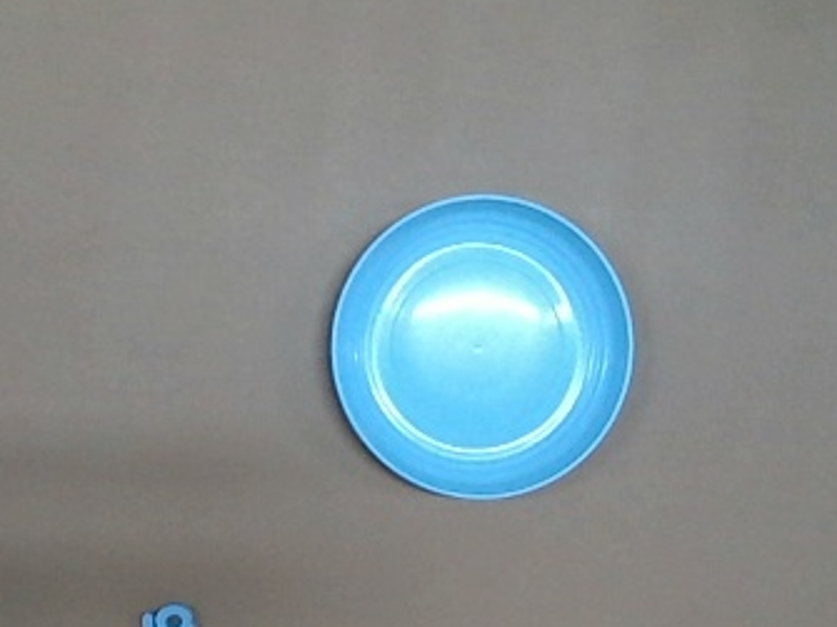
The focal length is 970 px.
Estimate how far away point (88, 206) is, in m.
0.63
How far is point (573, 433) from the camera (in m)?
0.64
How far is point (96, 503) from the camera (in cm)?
64.6
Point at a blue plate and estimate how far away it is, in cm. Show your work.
Location: (483, 340)
Edge pixels: (483, 196), (483, 498)
Size in the image = 498 - 196 = 302 px
Actual size ≈ 19.6 cm
Depth = focal length · actual size / size in the image = 970 · 19.6 / 302 = 63.0 cm
